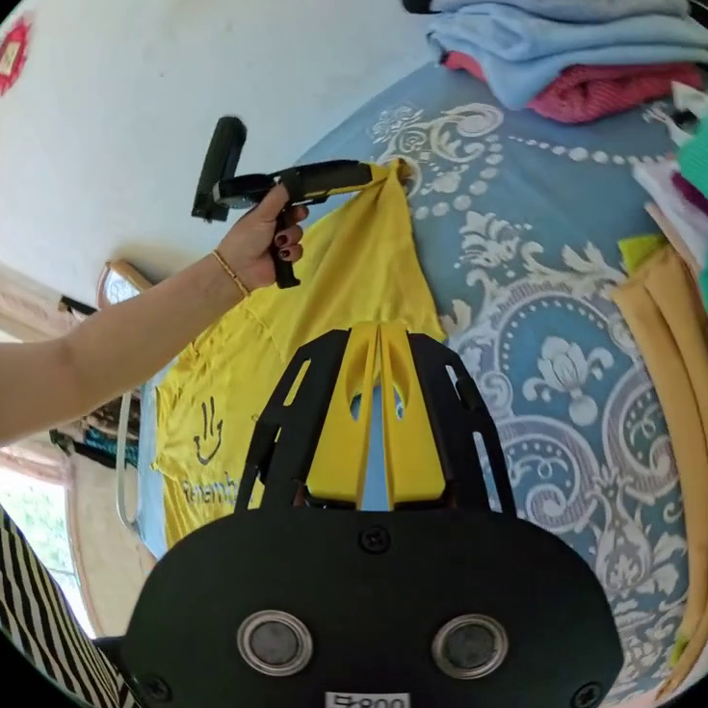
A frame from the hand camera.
Does the spot at (322, 531) appear deeper in the image than the spot at (205, 318)? Yes or no?
No.

Which one's nearer, the spot at (251, 362) or the spot at (354, 455)?
spot at (354, 455)

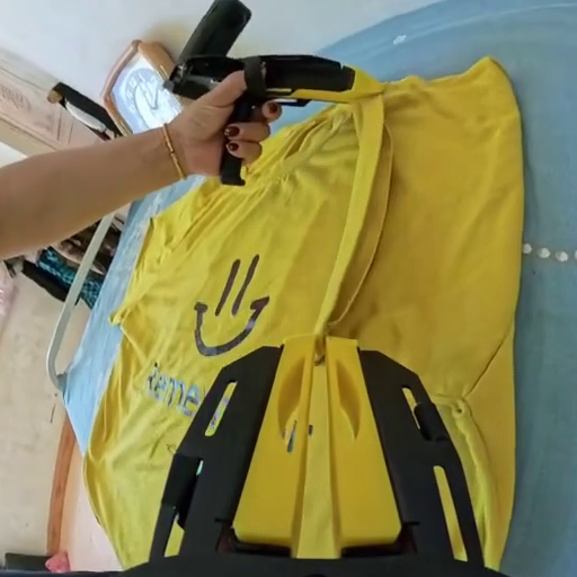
Does the spot at (53, 320) appear deeper in the image than the spot at (534, 411)? Yes or no?
Yes.

Which one's nearer, the spot at (129, 401) or the spot at (152, 259)?
spot at (129, 401)

